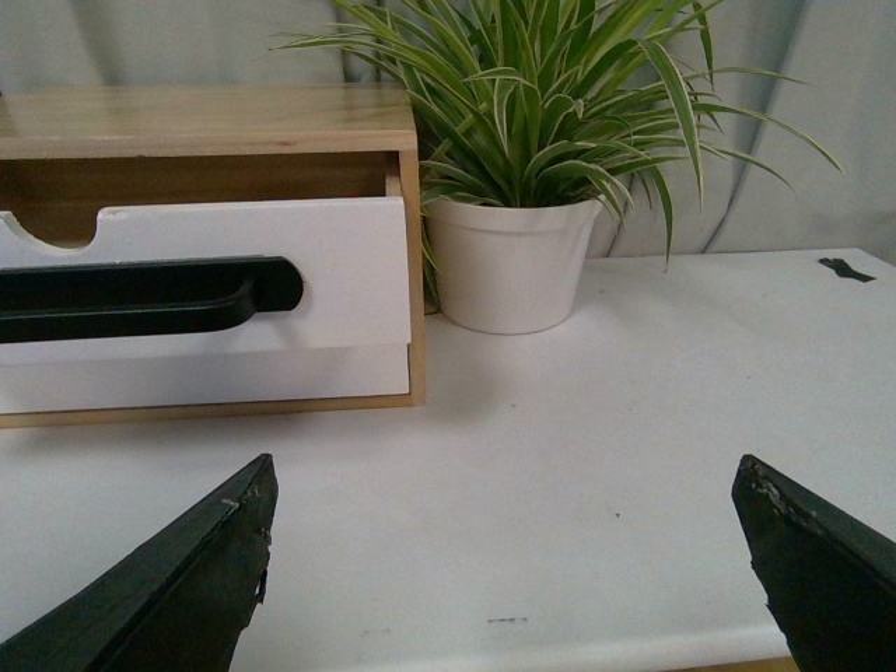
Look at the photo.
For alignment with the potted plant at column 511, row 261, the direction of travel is right.
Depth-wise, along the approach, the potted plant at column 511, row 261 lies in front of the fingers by 0.39 m.
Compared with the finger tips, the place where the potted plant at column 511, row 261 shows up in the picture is higher.
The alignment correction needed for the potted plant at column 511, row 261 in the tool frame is 0.05 m right and 0.12 m down.
